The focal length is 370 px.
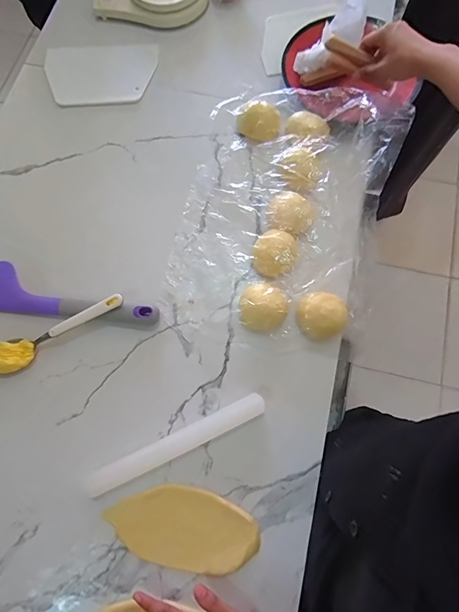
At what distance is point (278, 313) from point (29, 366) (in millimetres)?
325

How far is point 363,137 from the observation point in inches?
19.02

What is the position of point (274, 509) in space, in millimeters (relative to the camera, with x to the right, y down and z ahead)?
(53, 236, 433)

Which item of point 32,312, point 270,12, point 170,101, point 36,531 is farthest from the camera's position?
point 270,12

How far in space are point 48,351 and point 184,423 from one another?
0.20m

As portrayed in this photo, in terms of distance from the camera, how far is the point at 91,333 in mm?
493

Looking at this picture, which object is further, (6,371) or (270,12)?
(270,12)

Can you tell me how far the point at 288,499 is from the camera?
1.431ft

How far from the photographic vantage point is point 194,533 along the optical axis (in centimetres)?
42.2

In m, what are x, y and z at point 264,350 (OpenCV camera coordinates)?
(0.045, 0.058, 0.488)

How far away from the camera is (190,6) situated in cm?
62.4

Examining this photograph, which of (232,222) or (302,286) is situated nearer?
(302,286)

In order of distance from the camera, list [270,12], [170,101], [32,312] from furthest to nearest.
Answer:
[270,12] > [170,101] > [32,312]

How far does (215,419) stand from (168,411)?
0.201 ft

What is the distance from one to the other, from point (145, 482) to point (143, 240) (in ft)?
1.03

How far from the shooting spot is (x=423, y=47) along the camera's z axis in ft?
1.50

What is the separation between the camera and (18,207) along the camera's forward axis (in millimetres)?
543

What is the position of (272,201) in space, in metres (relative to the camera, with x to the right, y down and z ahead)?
(0.059, -0.144, 0.513)

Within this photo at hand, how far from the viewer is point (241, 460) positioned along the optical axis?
453mm

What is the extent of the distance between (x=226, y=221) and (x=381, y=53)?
0.32 metres

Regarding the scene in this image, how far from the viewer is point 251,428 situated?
46.3cm

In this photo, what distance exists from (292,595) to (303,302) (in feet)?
1.08

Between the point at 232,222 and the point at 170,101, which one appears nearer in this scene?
the point at 232,222
